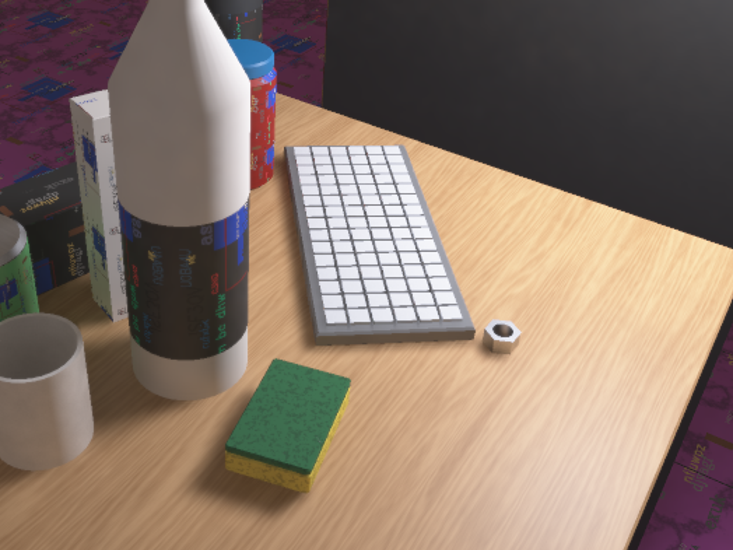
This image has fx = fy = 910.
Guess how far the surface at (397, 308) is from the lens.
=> 0.748 metres or so.
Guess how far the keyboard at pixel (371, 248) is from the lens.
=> 0.812 metres or so.
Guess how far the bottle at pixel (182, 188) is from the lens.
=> 0.558 metres or so.
